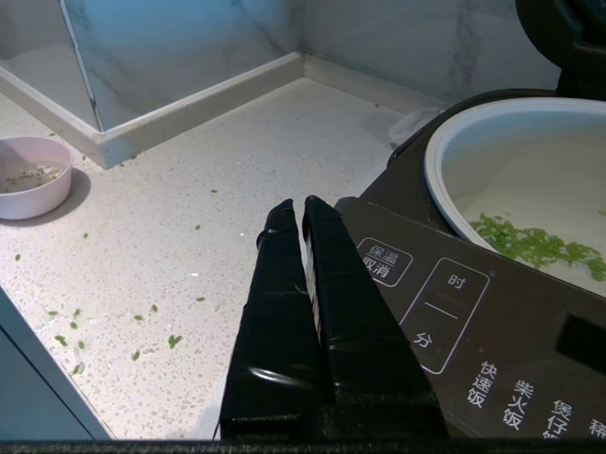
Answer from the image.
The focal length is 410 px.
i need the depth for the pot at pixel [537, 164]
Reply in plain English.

Seen from the camera, the pot at pixel [537, 164] lies at a depth of 13.9 inches.

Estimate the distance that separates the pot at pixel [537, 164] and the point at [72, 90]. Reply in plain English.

The pot at pixel [537, 164] and the point at [72, 90] are 20.4 inches apart.

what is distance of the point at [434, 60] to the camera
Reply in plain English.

From the lens, the point at [434, 60] is about 23.6 inches away.

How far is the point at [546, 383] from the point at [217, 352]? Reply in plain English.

The 3D distance between the point at [546, 383] and the point at [217, 352] comes to 10.0 inches.

